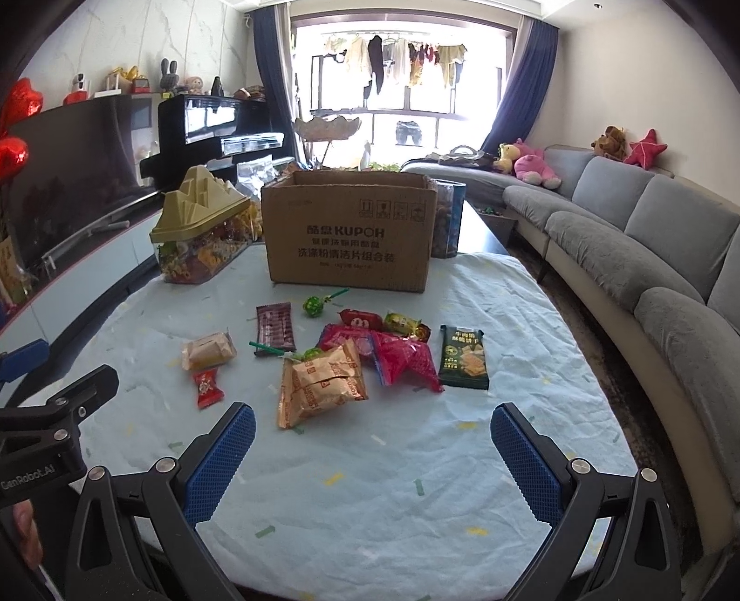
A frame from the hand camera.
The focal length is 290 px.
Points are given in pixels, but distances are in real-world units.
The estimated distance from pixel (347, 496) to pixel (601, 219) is 190.5 cm.
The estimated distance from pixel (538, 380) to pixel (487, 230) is 54.3 cm.
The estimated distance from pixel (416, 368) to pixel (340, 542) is 16.1 cm.
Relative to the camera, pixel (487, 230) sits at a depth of 71.0 cm.
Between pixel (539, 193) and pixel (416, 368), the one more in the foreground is pixel (416, 368).
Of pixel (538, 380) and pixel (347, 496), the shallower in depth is pixel (347, 496).
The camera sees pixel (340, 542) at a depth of 13.5 cm.
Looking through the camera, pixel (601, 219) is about 127.1 cm away.
